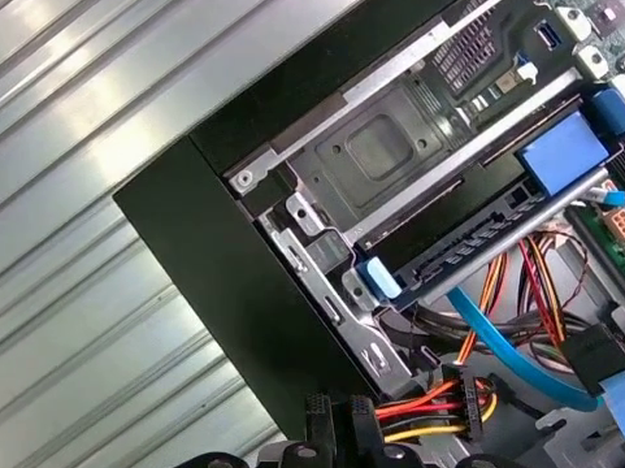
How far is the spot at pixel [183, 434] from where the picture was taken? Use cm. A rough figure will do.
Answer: 36 cm
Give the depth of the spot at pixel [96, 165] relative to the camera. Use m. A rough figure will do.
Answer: 0.36 m
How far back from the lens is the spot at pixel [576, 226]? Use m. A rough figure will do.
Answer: 0.33 m
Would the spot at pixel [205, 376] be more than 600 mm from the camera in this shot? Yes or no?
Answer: no
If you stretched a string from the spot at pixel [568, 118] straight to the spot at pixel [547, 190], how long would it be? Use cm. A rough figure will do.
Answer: 3 cm
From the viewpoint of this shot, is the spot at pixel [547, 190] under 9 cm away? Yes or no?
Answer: no
